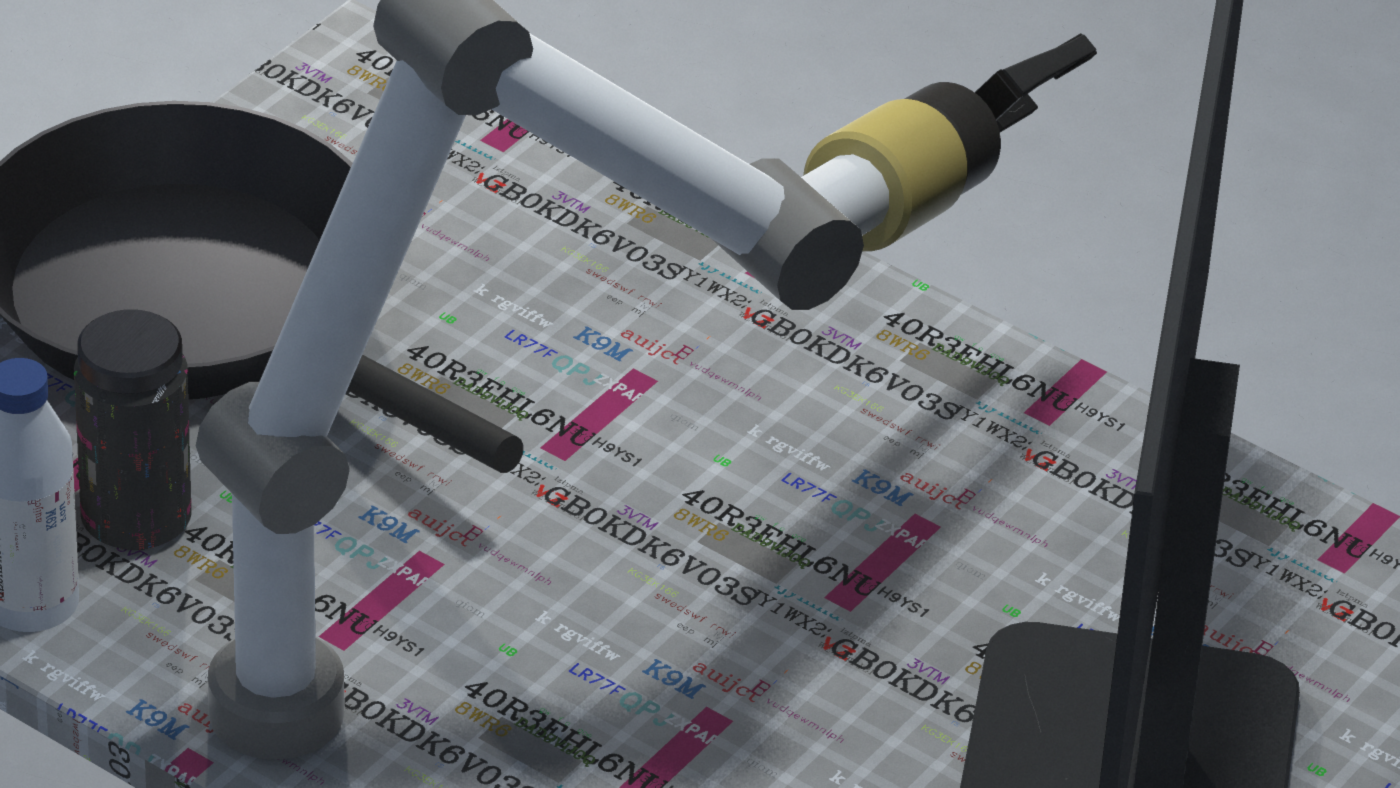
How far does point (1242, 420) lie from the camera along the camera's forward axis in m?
4.196

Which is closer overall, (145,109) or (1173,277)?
(1173,277)

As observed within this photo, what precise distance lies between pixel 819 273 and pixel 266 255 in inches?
20.83

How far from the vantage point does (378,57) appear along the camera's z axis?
3425mm

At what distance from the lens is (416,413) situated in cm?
309.4

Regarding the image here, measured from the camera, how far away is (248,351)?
3210 millimetres

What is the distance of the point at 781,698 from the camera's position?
9.907ft

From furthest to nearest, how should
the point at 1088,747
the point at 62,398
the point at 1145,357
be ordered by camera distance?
the point at 1145,357 > the point at 62,398 > the point at 1088,747

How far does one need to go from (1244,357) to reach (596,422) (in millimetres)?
1169

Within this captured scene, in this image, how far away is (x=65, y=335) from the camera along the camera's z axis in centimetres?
321.4

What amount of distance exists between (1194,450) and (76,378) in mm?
630

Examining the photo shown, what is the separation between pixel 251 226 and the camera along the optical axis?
3293 millimetres

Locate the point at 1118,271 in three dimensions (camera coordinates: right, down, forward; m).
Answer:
(0.321, -0.094, 4.321)

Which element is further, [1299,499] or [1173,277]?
[1299,499]

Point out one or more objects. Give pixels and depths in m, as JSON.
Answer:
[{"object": "bottle", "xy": [35, 504], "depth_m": 2.976}]

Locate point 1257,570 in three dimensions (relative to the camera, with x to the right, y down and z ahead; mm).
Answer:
(308, 97, 3110)

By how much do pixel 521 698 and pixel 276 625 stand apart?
15.9cm

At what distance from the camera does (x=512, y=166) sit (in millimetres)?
3351
